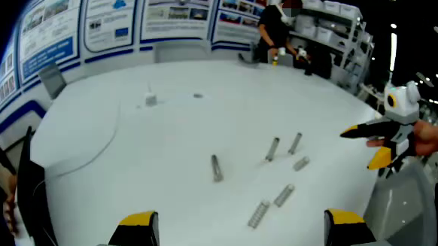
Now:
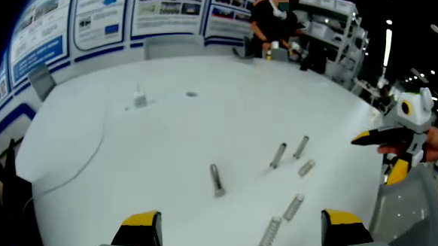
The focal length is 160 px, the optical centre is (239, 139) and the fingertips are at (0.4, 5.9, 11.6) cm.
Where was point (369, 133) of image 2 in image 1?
[357, 127]
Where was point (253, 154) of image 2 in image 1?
[250, 148]
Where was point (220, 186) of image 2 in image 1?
[219, 173]
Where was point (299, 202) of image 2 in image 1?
[290, 191]
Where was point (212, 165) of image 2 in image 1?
[213, 156]
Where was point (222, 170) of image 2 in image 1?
[221, 160]
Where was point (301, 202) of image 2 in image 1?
[291, 191]
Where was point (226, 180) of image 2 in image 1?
[225, 169]
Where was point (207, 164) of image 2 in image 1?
[208, 155]
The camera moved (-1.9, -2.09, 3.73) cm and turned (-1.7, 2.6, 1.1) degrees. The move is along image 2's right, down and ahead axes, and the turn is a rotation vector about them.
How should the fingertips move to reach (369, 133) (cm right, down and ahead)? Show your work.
Match in image 1: (357, 127)
Lens distortion: too large to triangulate
Depth ≈ 22.4 cm
Right of the camera ≈ 24.1 cm
Down from the camera ≈ -1.0 cm
From the fingertips = (right, down, depth) - fingertips = (24.1, -1.0, 22.4) - (0.4, 5.9, 11.6) = (23.7, -6.9, 10.8) cm
Between the fingers? no
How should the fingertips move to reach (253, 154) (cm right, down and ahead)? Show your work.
Match in image 1: (250, 148)
Lens distortion: small
Without the rotation = (250, 148) rotated by (1.7, -2.6, -1.1) degrees = (243, 143)
Shift in y = 143 - 154 = -11 px
Pixels from centre = 143 - 139 = 4 px
Depth = (focal length × move down - pixels from centre × move ahead) / shift = (160 × (-2.09) - 4 × 3.73) / (-11) = (-334.4 - 14.92) / (-11) = -349.32 / (-11) = 31.8 cm
Right of the camera = (x - centre x) × depth / focal length = (253 - 239) × 31.8 / 160 = 2.8 cm
Down from the camera = (y - centre y) × depth / focal length = (154 - 139) × 31.8 / 160 = 3.0 cm
From the fingertips = (right, down, depth) - fingertips = (2.8, 3.0, 31.8) - (0.4, 5.9, 11.6) = (2.4, -2.9, 20.2) cm
Between the fingers? no
